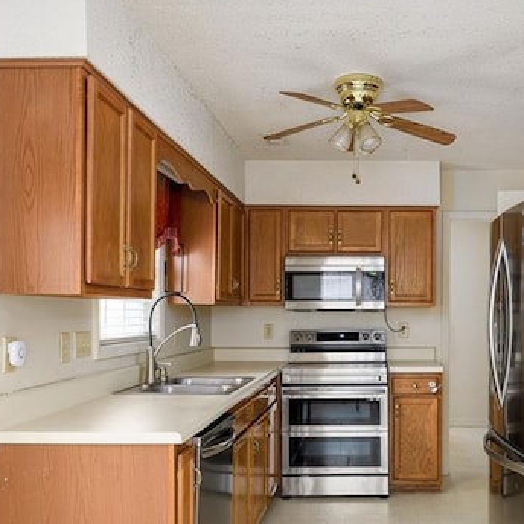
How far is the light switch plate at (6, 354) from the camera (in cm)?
207.8
